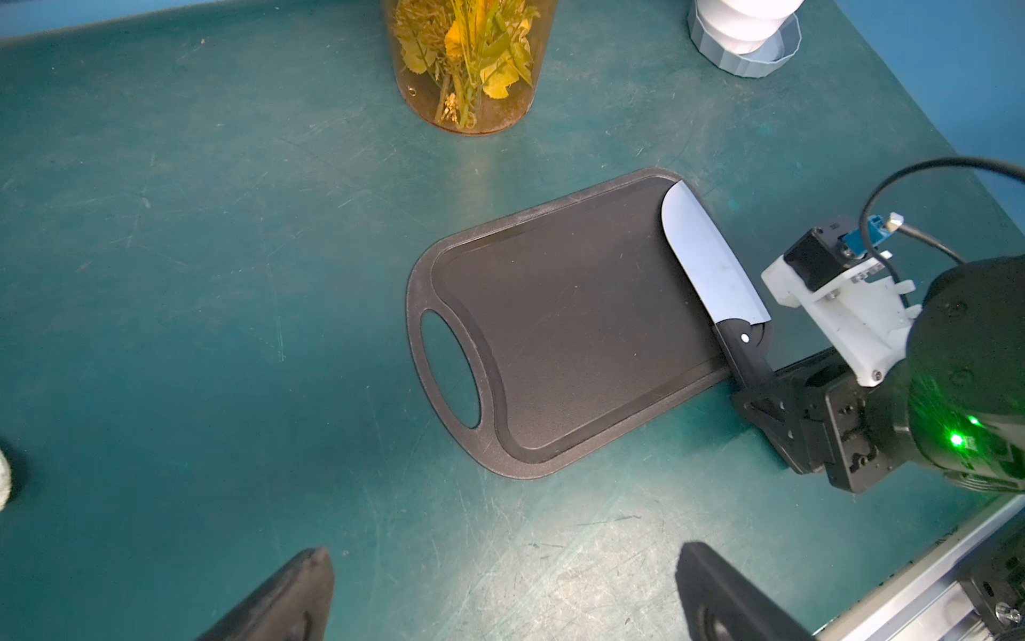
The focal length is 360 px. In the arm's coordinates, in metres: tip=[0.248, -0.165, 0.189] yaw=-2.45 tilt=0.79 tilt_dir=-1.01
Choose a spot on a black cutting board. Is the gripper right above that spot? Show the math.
Black cutting board: at (564, 297)
Where the gripper would land: (475, 491)
Gap right in the picture ~ 0.073 m
Gap up in the picture ~ 0.145 m
Picture right, in the arm's axes = (cos(yaw), sin(yaw)) = (cos(-2.45), sin(-2.45)) = (-0.770, -0.638)
Picture up, in the arm's axes = (-sin(yaw), cos(yaw)) = (0.638, -0.770)
Move = gap right * picture right + gap up * picture up = 0.073 * (-0.770, -0.638) + 0.145 * (0.638, -0.770) = (0.036, -0.158) m
New position = tip + move = (0.248, -0.165) + (0.036, -0.158) = (0.284, -0.323) m
Length of the move = sqrt(0.036**2 + (-0.158)**2) = 0.162 m
Lined up (within 0.02 m)? 0.162 >= 0.02, so no
